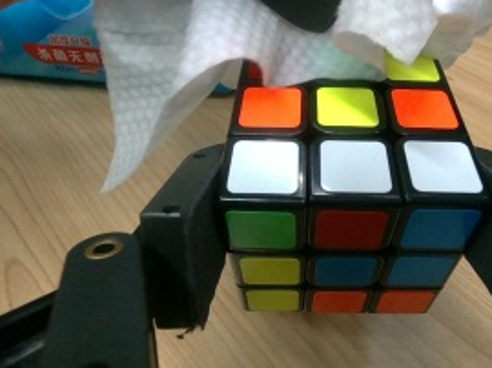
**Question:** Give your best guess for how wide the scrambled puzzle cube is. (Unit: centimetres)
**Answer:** 5.4 centimetres

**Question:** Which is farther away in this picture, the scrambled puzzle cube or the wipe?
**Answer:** The wipe

